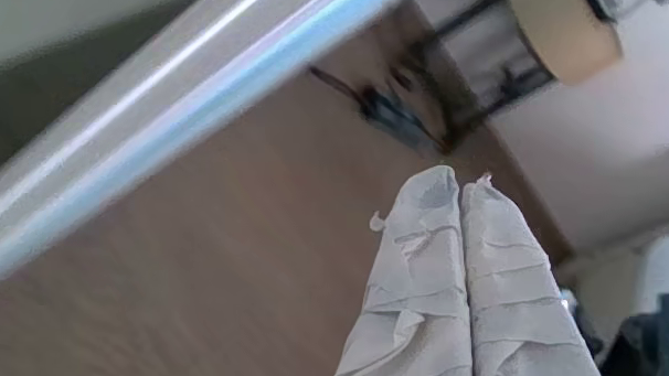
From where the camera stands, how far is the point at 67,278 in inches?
44.14

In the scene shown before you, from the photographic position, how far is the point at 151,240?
4.209ft

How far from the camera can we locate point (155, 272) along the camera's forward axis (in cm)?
125.0

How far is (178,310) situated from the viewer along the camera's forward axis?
1244 millimetres

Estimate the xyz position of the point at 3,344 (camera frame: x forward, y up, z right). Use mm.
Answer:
(995, -214, -446)

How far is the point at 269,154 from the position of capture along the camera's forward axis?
1.668 metres

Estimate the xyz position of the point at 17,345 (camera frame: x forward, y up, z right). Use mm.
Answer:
(1009, -219, -435)

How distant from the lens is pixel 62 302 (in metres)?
1.094

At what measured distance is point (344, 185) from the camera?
1836 mm

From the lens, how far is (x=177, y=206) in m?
1.370

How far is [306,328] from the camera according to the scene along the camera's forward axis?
147.4 centimetres
